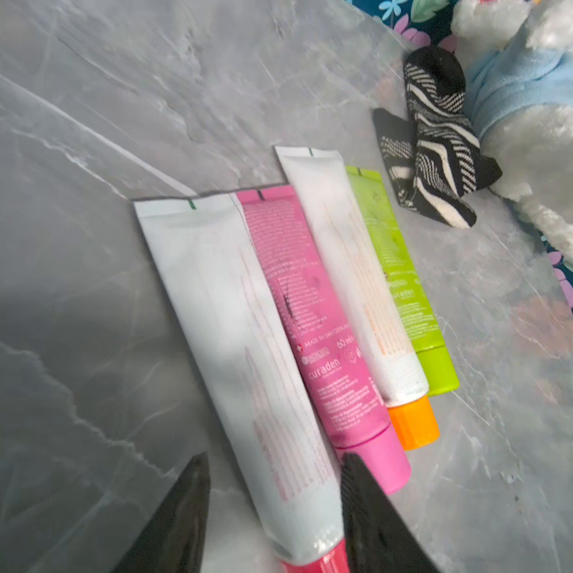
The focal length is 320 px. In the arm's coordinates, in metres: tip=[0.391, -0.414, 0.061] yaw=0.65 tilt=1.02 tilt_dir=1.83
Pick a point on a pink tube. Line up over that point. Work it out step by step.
Pink tube: pixel (299, 307)
Spot straight below the gripper: (242, 465)
Error right in the image ≈ 0.024 m
Error up in the image ≈ 0.061 m
Image right, in the arm's axes = (cos(yaw), sin(yaw)) = (cos(0.65), sin(0.65)) = (0.796, 0.605)
Image up, in the arm's axes = (-sin(yaw), cos(yaw)) = (-0.605, 0.796)
Move = error right * image right + error up * image up = 0.024 * (0.796, 0.605) + 0.061 * (-0.605, 0.796) = (-0.018, 0.063) m
Goal = tip + move = (0.391, -0.414) + (-0.018, 0.063) = (0.373, -0.351) m
Distance to move = sqrt((-0.018)^2 + 0.063^2) = 0.066 m
Already lined up (within 0.02 m)? 0.066 >= 0.02, so no
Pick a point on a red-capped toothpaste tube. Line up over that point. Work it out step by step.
Red-capped toothpaste tube: pixel (234, 322)
Spot straight below the gripper: (242, 465)
Error right in the image ≈ -0.008 m
Error up in the image ≈ 0.049 m
Image right, in the arm's axes = (cos(yaw), sin(yaw)) = (cos(0.65), sin(0.65)) = (0.796, 0.605)
Image up, in the arm's axes = (-sin(yaw), cos(yaw)) = (-0.605, 0.796)
Move = error right * image right + error up * image up = -0.008 * (0.796, 0.605) + 0.049 * (-0.605, 0.796) = (-0.036, 0.034) m
Goal = tip + move = (0.391, -0.414) + (-0.036, 0.034) = (0.355, -0.380) m
Distance to move = sqrt((-0.036)^2 + 0.034^2) = 0.050 m
Already lined up (within 0.02 m)? 0.050 >= 0.02, so no
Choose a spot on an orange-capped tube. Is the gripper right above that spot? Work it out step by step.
Orange-capped tube: pixel (354, 277)
Spot straight below the gripper: (242, 465)
Error right in the image ≈ 0.057 m
Error up in the image ≈ 0.083 m
Image right, in the arm's axes = (cos(yaw), sin(yaw)) = (cos(0.65), sin(0.65)) = (0.796, 0.605)
Image up, in the arm's axes = (-sin(yaw), cos(yaw)) = (-0.605, 0.796)
Move = error right * image right + error up * image up = 0.057 * (0.796, 0.605) + 0.083 * (-0.605, 0.796) = (-0.005, 0.101) m
Goal = tip + move = (0.391, -0.414) + (-0.005, 0.101) = (0.386, -0.313) m
Distance to move = sqrt((-0.005)^2 + 0.101^2) = 0.101 m
Lined up (within 0.02 m)? 0.101 >= 0.02, so no
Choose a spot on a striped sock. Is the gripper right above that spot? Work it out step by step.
Striped sock: pixel (432, 148)
Spot straight below the gripper: (242, 465)
Error right in the image ≈ 0.160 m
Error up in the image ≈ 0.222 m
Image right, in the arm's axes = (cos(yaw), sin(yaw)) = (cos(0.65), sin(0.65)) = (0.796, 0.605)
Image up, in the arm's axes = (-sin(yaw), cos(yaw)) = (-0.605, 0.796)
Move = error right * image right + error up * image up = 0.160 * (0.796, 0.605) + 0.222 * (-0.605, 0.796) = (-0.007, 0.274) m
Goal = tip + move = (0.391, -0.414) + (-0.007, 0.274) = (0.384, -0.140) m
Distance to move = sqrt((-0.007)^2 + 0.274^2) = 0.274 m
Lined up (within 0.02 m)? 0.274 >= 0.02, so no
